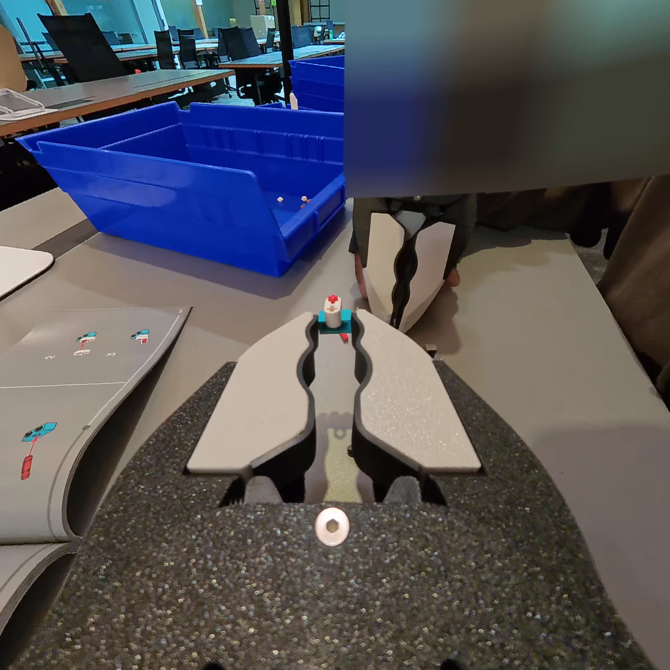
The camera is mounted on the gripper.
est. distance pixel 491,360 to pixel 439,344 (cm)	3.9
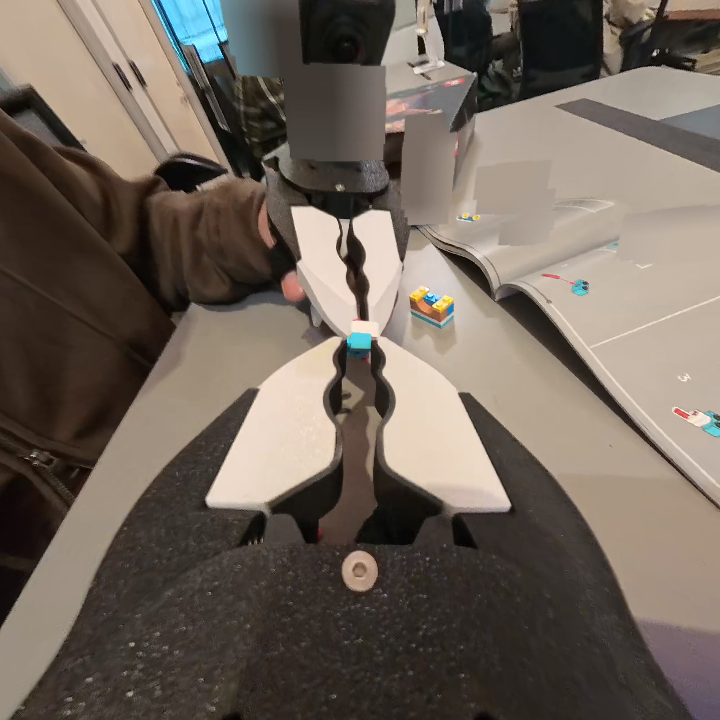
est. distance pixel 689,298 to pixel 507,36 (cm)	430.3
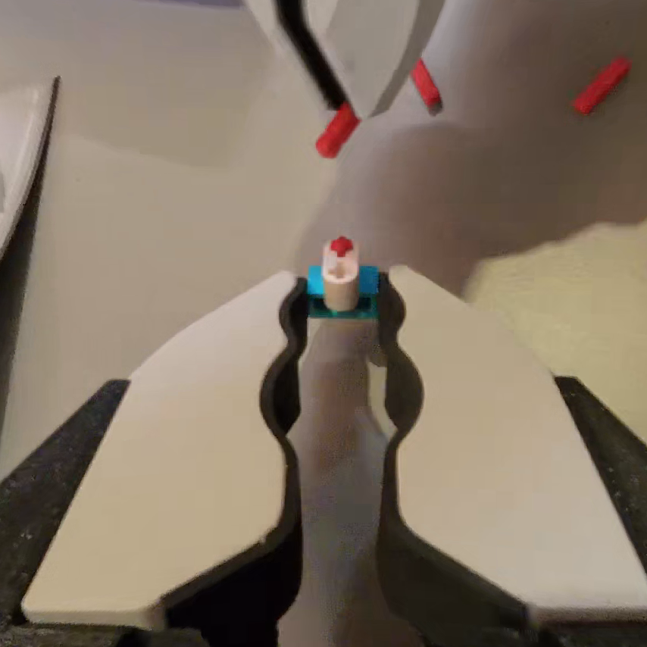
est. distance pixel 444,582 to pixel 500,417 (cm)	2.7
